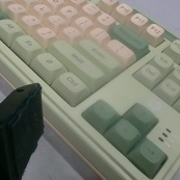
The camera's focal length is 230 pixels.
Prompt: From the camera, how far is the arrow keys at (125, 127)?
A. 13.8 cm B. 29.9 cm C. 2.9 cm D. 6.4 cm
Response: A

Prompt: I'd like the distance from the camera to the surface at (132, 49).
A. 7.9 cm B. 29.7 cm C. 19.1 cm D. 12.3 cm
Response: C

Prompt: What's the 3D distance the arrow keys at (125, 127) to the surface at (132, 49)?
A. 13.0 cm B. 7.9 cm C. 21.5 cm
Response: B

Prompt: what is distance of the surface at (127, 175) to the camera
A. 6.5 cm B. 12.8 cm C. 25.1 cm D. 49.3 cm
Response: B

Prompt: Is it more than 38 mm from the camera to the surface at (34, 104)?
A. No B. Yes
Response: B

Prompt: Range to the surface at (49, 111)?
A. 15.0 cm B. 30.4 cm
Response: A

